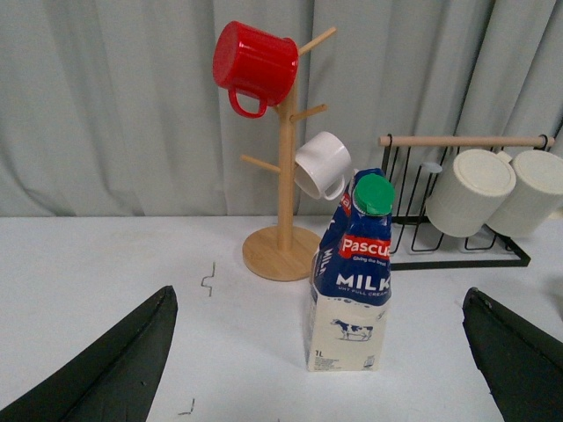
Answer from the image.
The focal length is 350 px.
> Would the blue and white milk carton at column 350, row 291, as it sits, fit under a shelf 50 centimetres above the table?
yes
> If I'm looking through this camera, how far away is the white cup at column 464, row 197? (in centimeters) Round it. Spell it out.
forty-two centimetres
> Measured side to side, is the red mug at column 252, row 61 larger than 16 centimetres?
no
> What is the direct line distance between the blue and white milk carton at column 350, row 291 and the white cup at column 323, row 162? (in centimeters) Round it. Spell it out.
twenty-one centimetres
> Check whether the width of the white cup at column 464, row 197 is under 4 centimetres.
no
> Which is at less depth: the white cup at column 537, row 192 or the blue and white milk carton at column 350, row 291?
the blue and white milk carton
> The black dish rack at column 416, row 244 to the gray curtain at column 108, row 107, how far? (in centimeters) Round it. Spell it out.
fifty centimetres
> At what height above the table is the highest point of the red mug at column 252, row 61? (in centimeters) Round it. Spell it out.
thirty centimetres
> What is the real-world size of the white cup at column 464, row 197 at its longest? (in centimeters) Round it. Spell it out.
twelve centimetres
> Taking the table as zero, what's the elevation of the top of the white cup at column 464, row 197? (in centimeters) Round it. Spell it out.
seventeen centimetres
